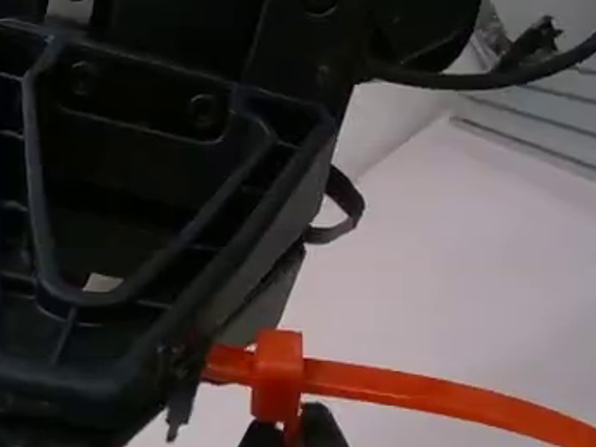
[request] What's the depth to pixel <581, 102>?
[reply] About 67.6 cm.
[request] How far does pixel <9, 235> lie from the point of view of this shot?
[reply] About 8.0 cm.
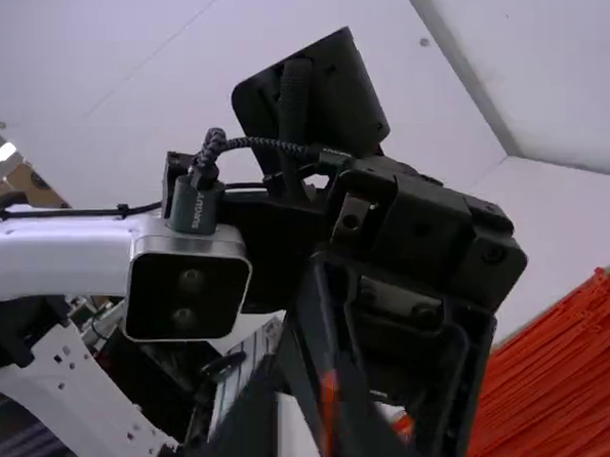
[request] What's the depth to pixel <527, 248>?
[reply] About 60.4 cm.
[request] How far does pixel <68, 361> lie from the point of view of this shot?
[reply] About 35.3 cm.
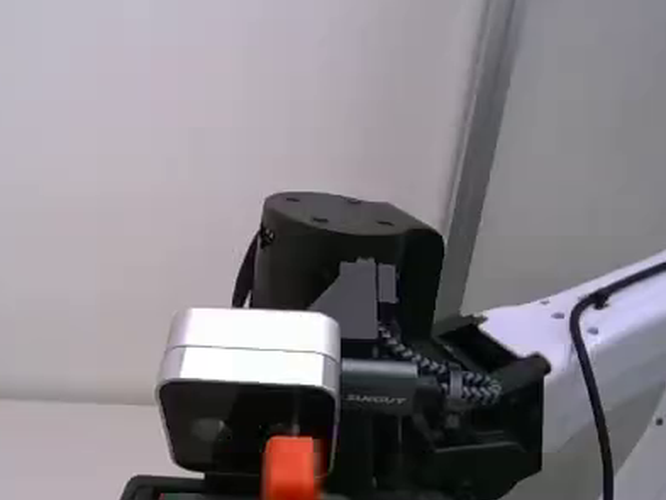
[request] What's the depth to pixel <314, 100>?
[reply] About 85.2 cm.
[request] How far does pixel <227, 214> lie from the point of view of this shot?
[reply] About 88.3 cm.
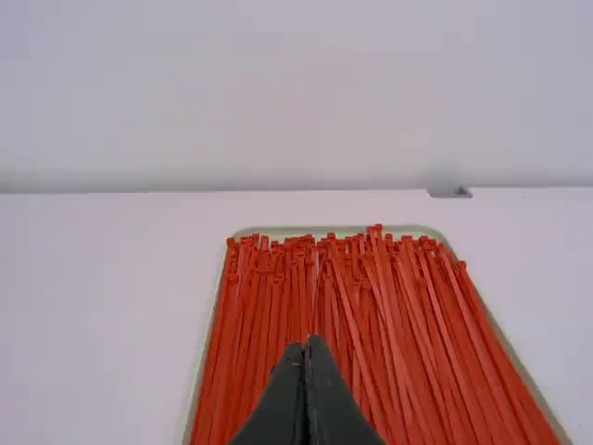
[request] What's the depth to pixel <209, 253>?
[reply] About 42.6 cm.
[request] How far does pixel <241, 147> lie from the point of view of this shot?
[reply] About 54.8 cm.
